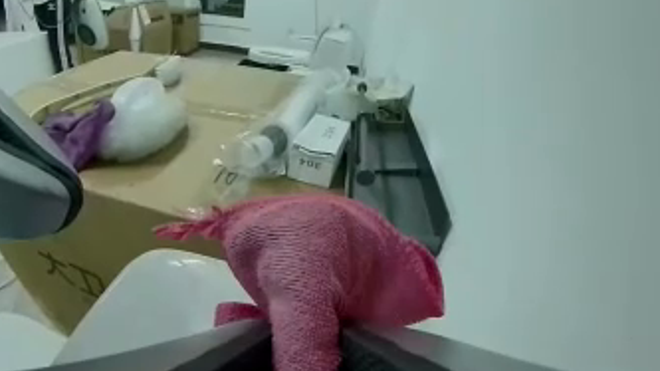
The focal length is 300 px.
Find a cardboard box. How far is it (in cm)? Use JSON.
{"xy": [318, 149], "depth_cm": 36.0}
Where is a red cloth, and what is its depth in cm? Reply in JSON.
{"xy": [322, 262], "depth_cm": 10.0}
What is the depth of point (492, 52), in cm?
23.1
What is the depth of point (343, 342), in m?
0.089
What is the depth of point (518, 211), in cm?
16.3
